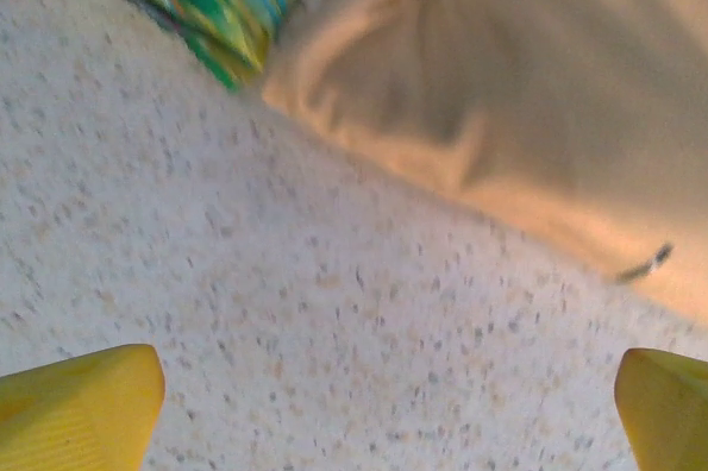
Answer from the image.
Is the tan cloth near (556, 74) located at the right of the gripper, in this picture? True or false?
=> true
In the hand cam, gripper up or down to aim squarely at the tan cloth?
=> up
Along the line the hand is pointing, how far ahead of the fingertips does the tan cloth lie? Roughly is fine.
=> approx. 7 centimetres
